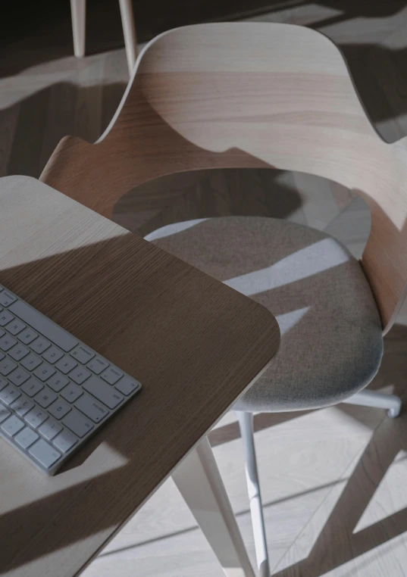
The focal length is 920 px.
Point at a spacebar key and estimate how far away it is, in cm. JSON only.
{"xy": [43, 325], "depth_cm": 105.3}
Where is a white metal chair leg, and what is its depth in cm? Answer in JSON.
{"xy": [377, 401], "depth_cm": 162.2}
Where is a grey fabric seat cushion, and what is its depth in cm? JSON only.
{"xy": [296, 303], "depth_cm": 139.3}
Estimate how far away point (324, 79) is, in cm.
139.9
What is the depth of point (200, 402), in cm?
98.8
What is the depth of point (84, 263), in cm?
111.5
